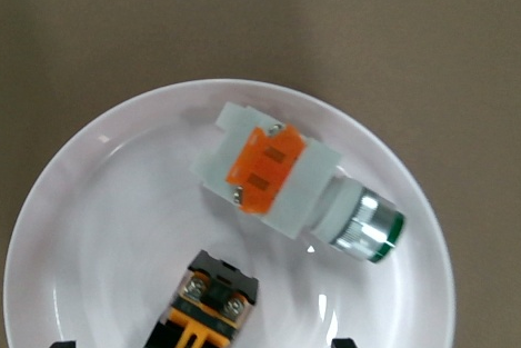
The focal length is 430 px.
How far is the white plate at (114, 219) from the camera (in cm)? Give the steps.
Real span ≈ 18.0 cm
Edges: (6, 267), (450, 267)
Span in the image = 450 - 6 = 444 px
Distance from the camera = focal length × real span / span in the image = 430 × 18.0 / 444 = 17.4 cm
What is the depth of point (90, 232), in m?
0.19
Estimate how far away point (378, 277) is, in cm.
18.4
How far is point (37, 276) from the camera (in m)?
0.19
